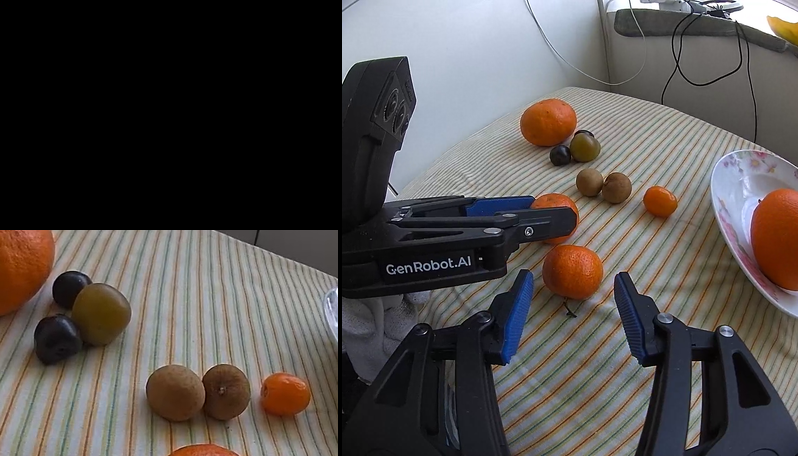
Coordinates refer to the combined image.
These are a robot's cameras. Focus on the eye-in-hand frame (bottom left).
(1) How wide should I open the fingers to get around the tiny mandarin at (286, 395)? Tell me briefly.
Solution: Measured across, the tiny mandarin at (286, 395) comes to 1.2 in.
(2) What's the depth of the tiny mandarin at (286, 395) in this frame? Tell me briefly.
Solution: From the lens, the tiny mandarin at (286, 395) is about 7.3 in away.
